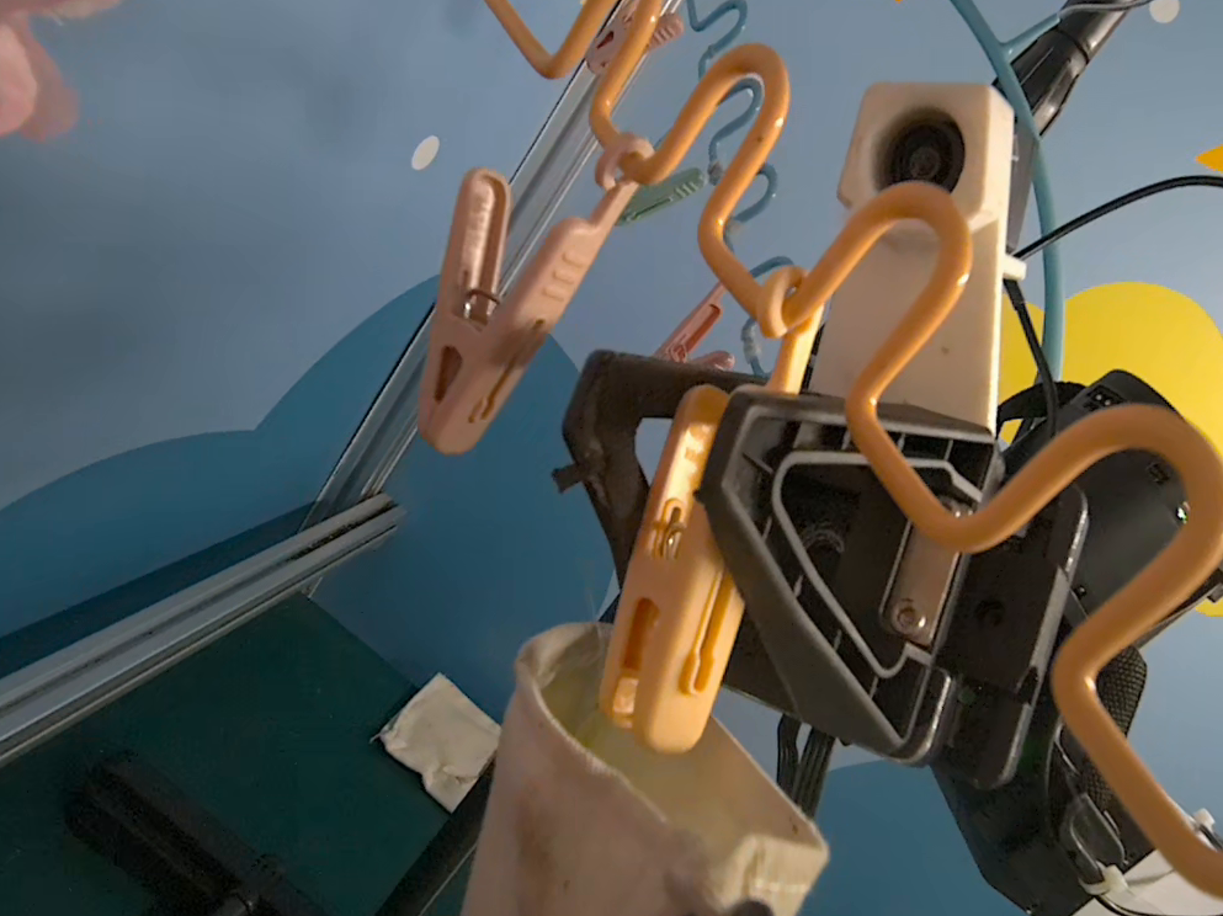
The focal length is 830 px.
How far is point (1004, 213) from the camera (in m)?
0.19
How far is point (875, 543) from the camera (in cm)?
16.5
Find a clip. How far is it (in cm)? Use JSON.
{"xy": [679, 605], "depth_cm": 13.2}
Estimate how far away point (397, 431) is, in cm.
75.2
